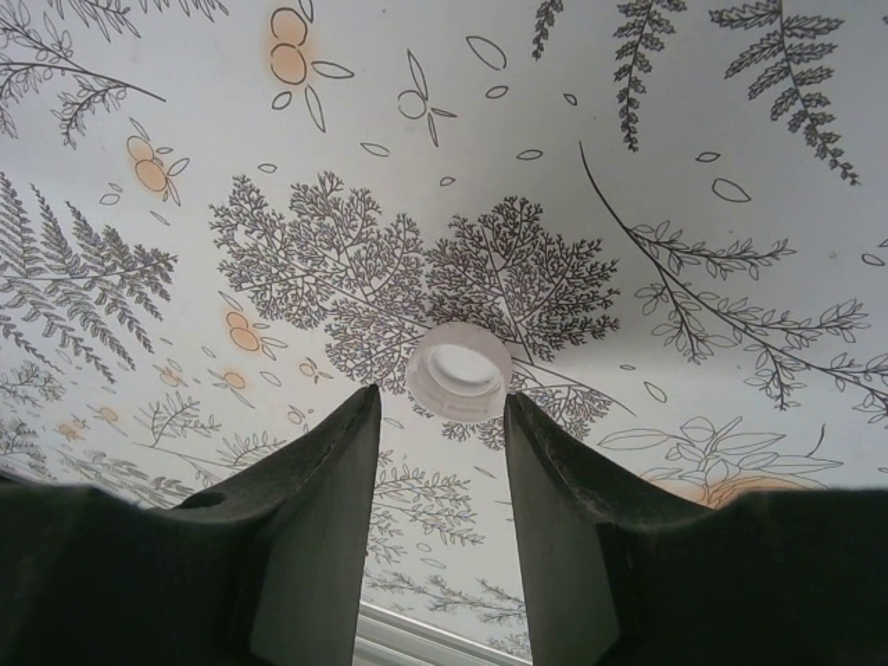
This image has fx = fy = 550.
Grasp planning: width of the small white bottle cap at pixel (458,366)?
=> About 3.0 cm across.
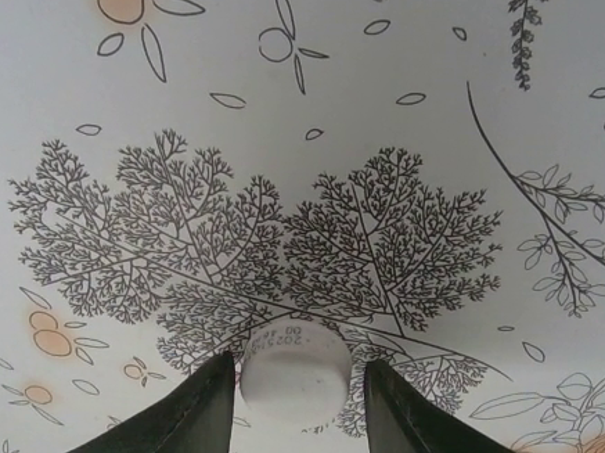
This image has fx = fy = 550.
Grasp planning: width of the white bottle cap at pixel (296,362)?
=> About 2.7 cm across.
